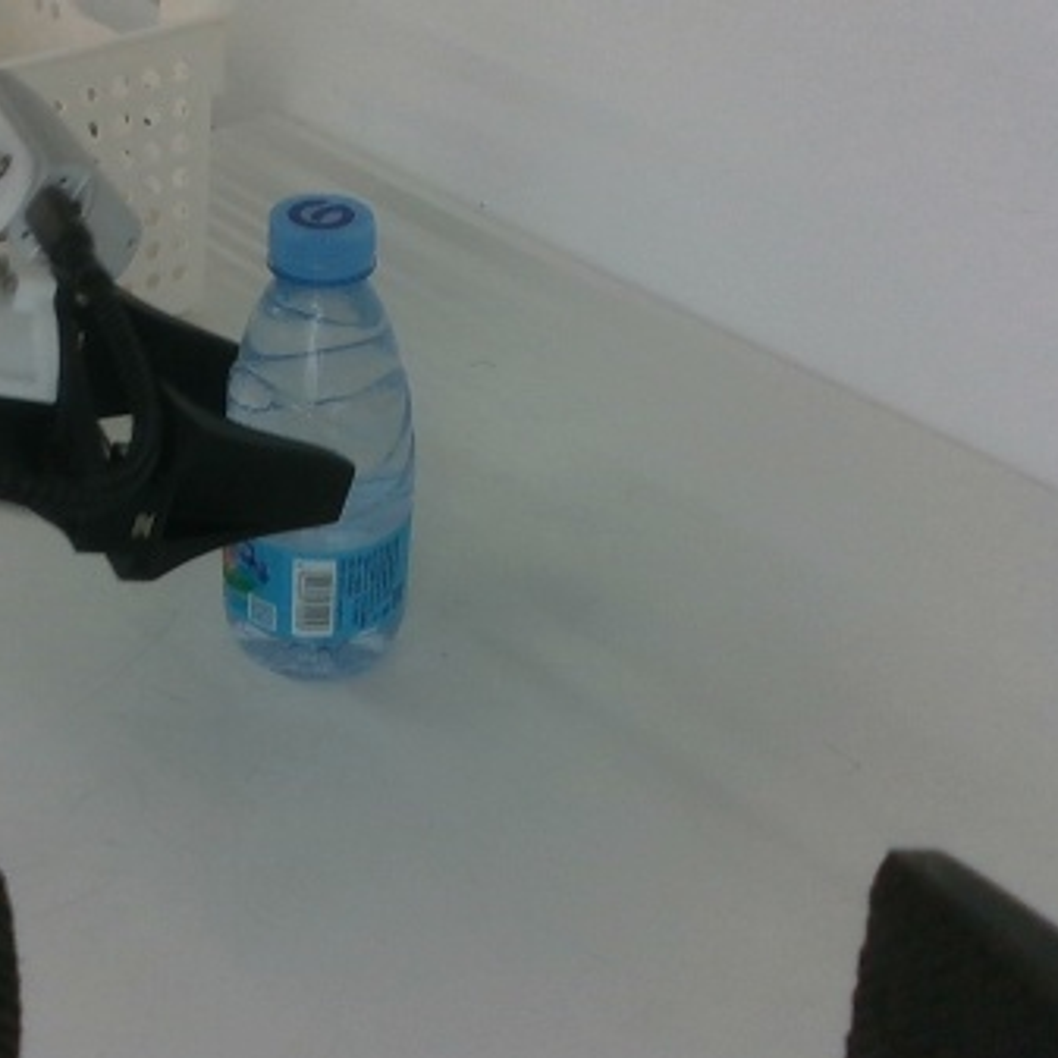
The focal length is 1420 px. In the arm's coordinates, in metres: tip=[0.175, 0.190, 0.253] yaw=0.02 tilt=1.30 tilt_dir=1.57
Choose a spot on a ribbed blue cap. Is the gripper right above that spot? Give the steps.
Ribbed blue cap: at (324, 224)
Going straight down, the gripper lands: below the image
Error right in the image ≈ -0.017 m
Error up in the image ≈ 0.309 m
Image right, in the arm's axes = (cos(yaw), sin(yaw)) = (cos(0.02), sin(0.02)) = (1.000, 0.020)
Image up, in the arm's axes = (-sin(yaw), cos(yaw)) = (-0.020, 1.000)
Move = error right × image right + error up × image up = -0.017 × (1.000, 0.020) + 0.309 × (-0.020, 1.000) = (-0.023, 0.309) m
New position = tip + move = (0.175, 0.190) + (-0.023, 0.309) = (0.152, 0.499) m
Length of the move = √((-0.023)² + 0.309²) = 0.310 m
Lined up (within 0.02 m)? 0.310 ≥ 0.02, so no
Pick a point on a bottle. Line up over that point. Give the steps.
Bottle: at (318, 375)
Going straight down, the gripper lands: below the image
Error right in the image ≈ -0.016 m
Error up in the image ≈ 0.299 m
Image right, in the arm's axes = (cos(yaw), sin(yaw)) = (cos(0.02), sin(0.02)) = (1.000, 0.020)
Image up, in the arm's axes = (-sin(yaw), cos(yaw)) = (-0.020, 1.000)
Move = error right × image right + error up × image up = -0.016 × (1.000, 0.020) + 0.299 × (-0.020, 1.000) = (-0.022, 0.299) m
New position = tip + move = (0.175, 0.190) + (-0.022, 0.299) = (0.153, 0.489) m
Length of the move = √((-0.022)² + 0.299²) = 0.300 m
Lined up before the move (within 0.02 m)? 0.300 ≥ 0.02, so no
